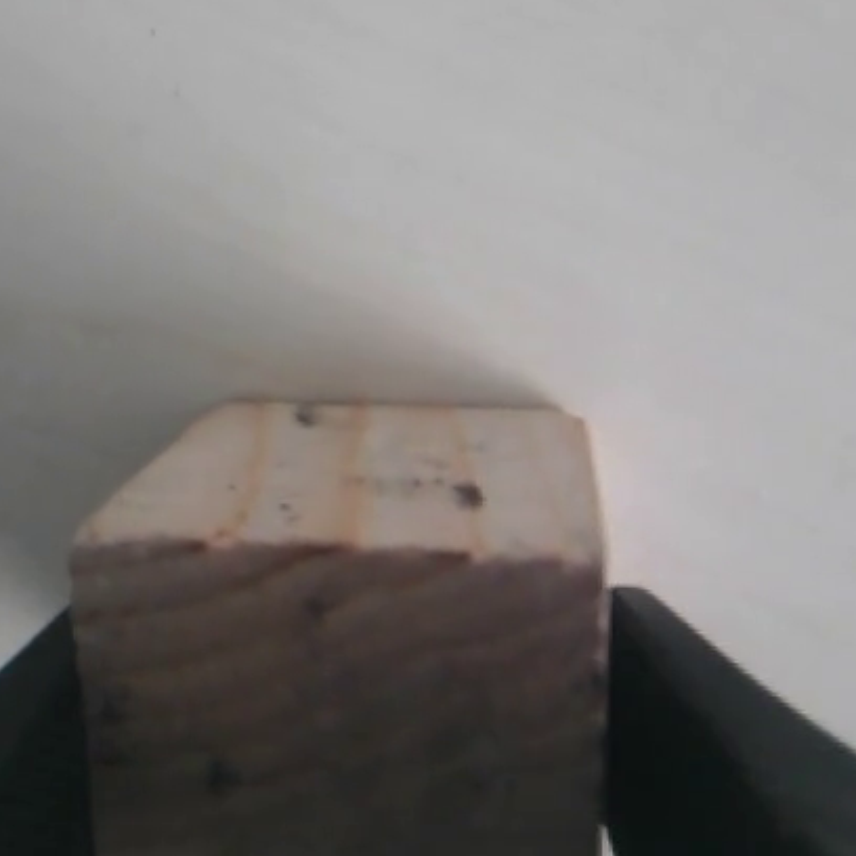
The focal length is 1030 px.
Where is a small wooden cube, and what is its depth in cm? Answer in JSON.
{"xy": [340, 605], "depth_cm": 9.3}
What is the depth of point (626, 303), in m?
0.134
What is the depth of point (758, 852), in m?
0.076
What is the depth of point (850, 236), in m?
0.127
